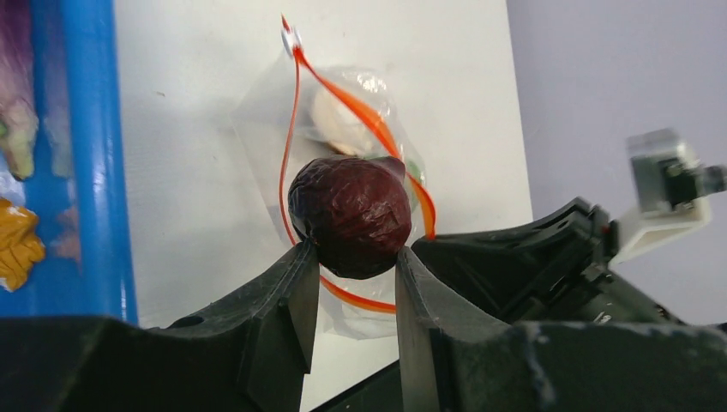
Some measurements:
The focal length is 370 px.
9 inches: is the point at (450,31) farther than that from the camera? Yes or no?
yes
Distance from camera to the point at (541,174) minus distance to the point at (666,47): what is it? Reply in plain English.
About 6.4 inches further away.
For the log: distance between the point at (591,113) and the point at (130,303)? Reply in plain English.
About 27.8 inches apart.
Assess if the point at (615,97) is at a larger distance from the camera than the point at (394,95). Yes or no?
yes
Please report the distance between the lens and the point at (130,303). Reply in plain English.
Close to 6.5 inches.
